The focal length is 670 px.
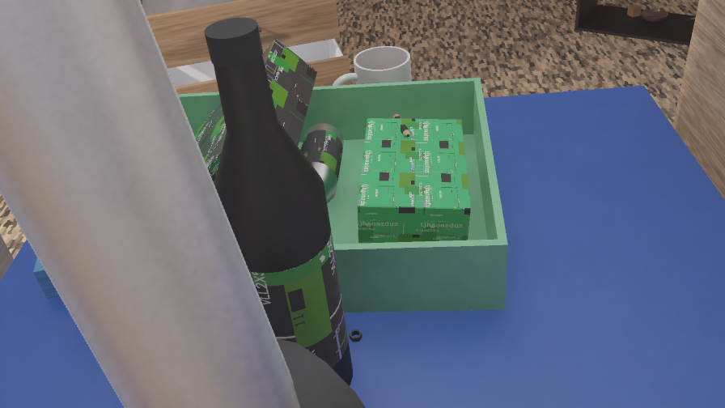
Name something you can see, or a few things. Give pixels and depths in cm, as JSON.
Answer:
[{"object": "bottle", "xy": [276, 202], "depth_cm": 41.3}, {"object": "box", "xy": [413, 182], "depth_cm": 63.7}]

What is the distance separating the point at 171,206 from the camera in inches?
10.36

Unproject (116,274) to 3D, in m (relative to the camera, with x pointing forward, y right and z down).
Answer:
(0.260, -0.095, 0.027)

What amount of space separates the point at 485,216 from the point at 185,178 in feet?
1.487

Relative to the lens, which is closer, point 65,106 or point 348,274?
point 65,106

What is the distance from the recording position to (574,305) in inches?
23.26

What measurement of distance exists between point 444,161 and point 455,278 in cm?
13.8

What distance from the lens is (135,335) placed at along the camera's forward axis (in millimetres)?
274

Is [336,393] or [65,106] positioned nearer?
[65,106]

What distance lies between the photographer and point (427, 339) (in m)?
0.575

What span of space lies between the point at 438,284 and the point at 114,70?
39.3 centimetres

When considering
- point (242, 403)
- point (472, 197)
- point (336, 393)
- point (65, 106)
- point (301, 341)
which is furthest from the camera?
point (472, 197)

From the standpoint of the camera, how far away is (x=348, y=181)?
76.9cm

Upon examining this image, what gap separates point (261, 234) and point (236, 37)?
0.121 m

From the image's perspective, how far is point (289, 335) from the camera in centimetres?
47.2

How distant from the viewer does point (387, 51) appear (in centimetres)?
85.4

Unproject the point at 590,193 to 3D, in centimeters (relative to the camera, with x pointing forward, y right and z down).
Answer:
(71.6, 24.2, -1.2)

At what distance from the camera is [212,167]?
23.45 inches
